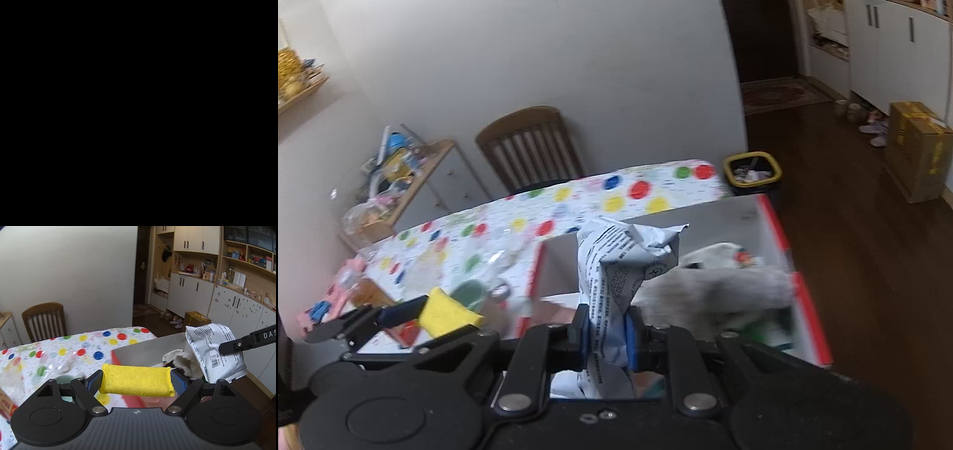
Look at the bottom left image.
- I'm trying to figure out if the table at <51, 350> or the packet at <215, 353> is closer to the camera. Which?
- The packet is closer to the camera.
- Estimate how far from the lens the yellow sponge at <137, 381> is. Answer in inches. No need to be exact.
- 5 inches, roughly.
- In this image, which is closer: the spot at <175, 338> or the red box at <114, 357>?
- The red box at <114, 357> is closer.
- Who's closer to the camera, the wooden chair at <45, 322> or the spot at <69, 340>?
- Looks like the spot at <69, 340>.
